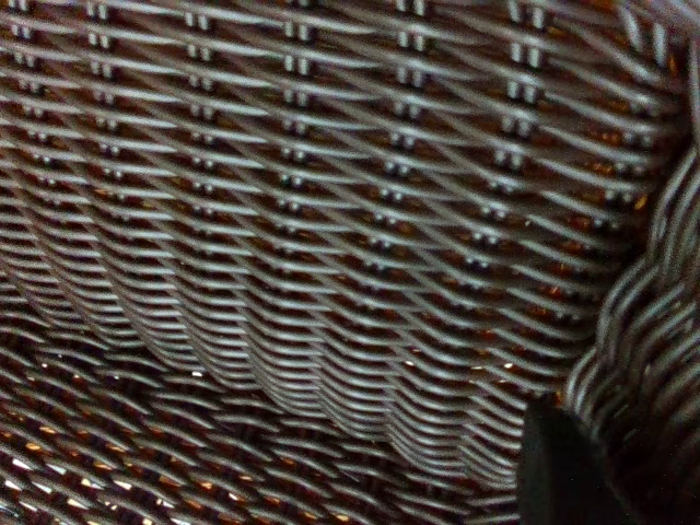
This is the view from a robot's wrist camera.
> What distance is the dark weave at <328, 219> from the camera at? (in cm)
18.2 cm
> Guess how far the spot at <477, 282> is from the lens. (in cm)
17.7 cm
> quick q: the spot at <601, 247> farther from cam than the spot at <114, 415>?
Nope
> What's the z-distance of the spot at <279, 136> from the camera? (in cm)
17.2 cm
> From this vantage point, how far off is the spot at <398, 365>? (in cm)
19.7 cm
> How far does the camera sit from the spot at <125, 399>? (in cm)
23.7 cm
> Estimate depth: the spot at <163, 229>. (in cm)
19.9 cm
